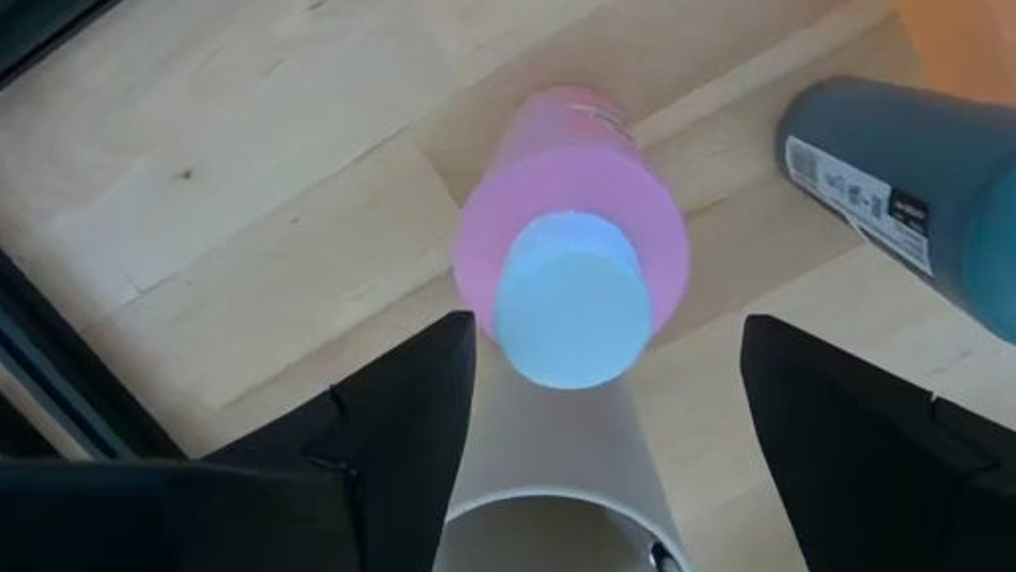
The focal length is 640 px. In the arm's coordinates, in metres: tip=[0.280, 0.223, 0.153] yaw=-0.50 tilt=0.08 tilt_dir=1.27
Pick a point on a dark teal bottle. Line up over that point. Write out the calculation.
Dark teal bottle: pixel (977, 204)
Going straight down, the gripper lands at: (607, 340)
Offset right in the picture ~ 0.080 m
Offset up in the picture ~ 0.016 m
Picture right, in the arm's axes = (cos(yaw), sin(yaw)) = (cos(-0.50), sin(-0.50)) = (0.878, -0.479)
Picture up, in the arm's axes = (-sin(yaw), cos(yaw)) = (0.479, 0.878)
Move = offset right * picture right + offset up * picture up = 0.080 * (0.878, -0.479) + 0.016 * (0.479, 0.878) = (0.078, -0.024) m
Target = tip + move = (0.280, 0.223) + (0.078, -0.024) = (0.358, 0.199) m
Distance to move = sqrt(0.078**2 + (-0.024)**2) = 0.082 m
Lined up already (within 0.02 m)? 0.082 >= 0.02, so no
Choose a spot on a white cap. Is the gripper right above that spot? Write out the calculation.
White cap: pixel (573, 265)
Going straight down, the gripper lands at: (607, 340)
Offset right in the picture ~ -0.007 m
Offset up in the picture ~ 0.015 m
Picture right, in the arm's axes = (cos(yaw), sin(yaw)) = (cos(-0.50), sin(-0.50)) = (0.878, -0.479)
Picture up, in the arm's axes = (-sin(yaw), cos(yaw)) = (0.479, 0.878)
Move = offset right * picture right + offset up * picture up = -0.007 * (0.878, -0.479) + 0.015 * (0.479, 0.878) = (0.001, 0.017) m
Target = tip + move = (0.280, 0.223) + (0.001, 0.017) = (0.281, 0.240) m
Distance to move = sqrt(0.001**2 + 0.017**2) = 0.017 m
Lined up (within 0.02 m)? 0.017 < 0.02, so yes
